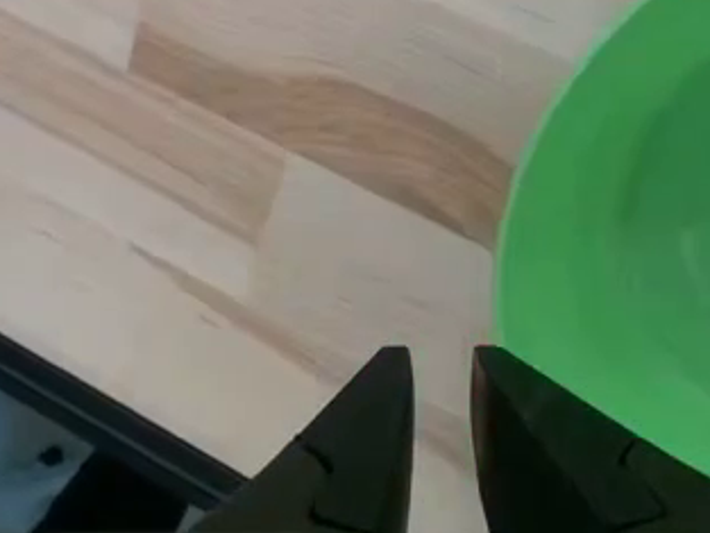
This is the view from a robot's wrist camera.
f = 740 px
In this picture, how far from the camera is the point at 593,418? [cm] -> 7.8 cm
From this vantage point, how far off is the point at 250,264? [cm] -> 20.7 cm
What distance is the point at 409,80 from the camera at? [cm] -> 17.2 cm
